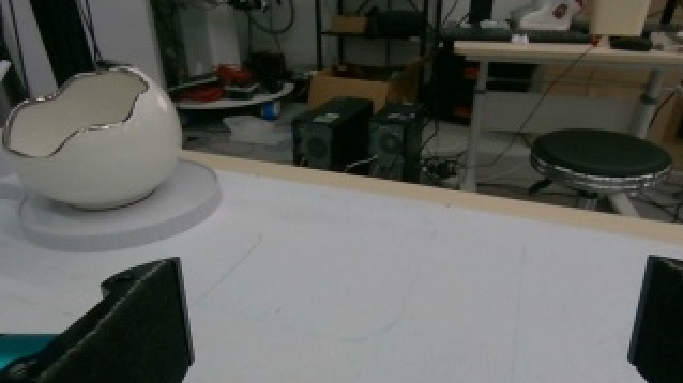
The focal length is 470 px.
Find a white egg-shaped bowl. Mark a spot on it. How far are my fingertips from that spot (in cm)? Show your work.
Where the fingertips would meet: pixel (396, 283), depth ≈ 11.2 cm
White egg-shaped bowl: pixel (93, 138), depth ≈ 33.6 cm
Ahead = object depth - fingertip depth = 33.6 - 11.2 = 22.4 cm
Right of the fingertips ≈ -20.2 cm
Down from the fingertips ≈ -9.3 cm
Total distance = √(ahead² + right² + down²) = √(22.4² + (-20.2)² + (-9.3)²) = 31.6 cm
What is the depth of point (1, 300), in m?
0.308
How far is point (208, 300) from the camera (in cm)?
30.9
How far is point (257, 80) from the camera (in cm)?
298.5
